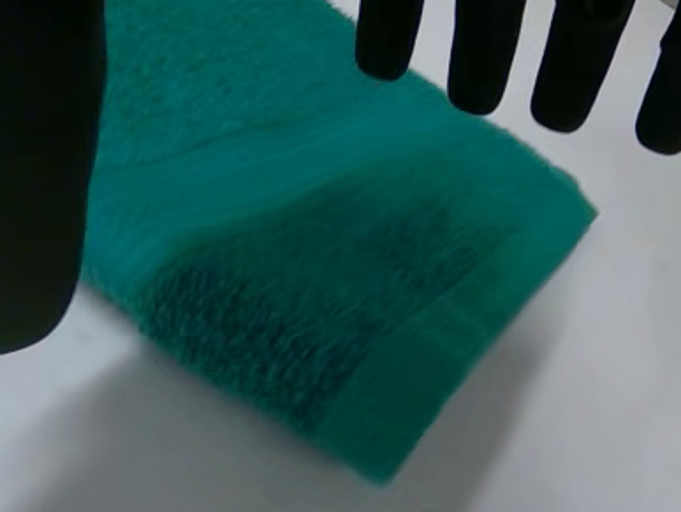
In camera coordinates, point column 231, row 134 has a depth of 0.244 meters.
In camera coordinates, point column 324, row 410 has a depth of 0.179 meters.
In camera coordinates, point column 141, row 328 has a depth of 0.179 meters.
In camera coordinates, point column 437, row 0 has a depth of 0.396 meters.
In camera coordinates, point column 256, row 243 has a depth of 0.209 meters.
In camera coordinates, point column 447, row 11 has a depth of 0.392 meters.
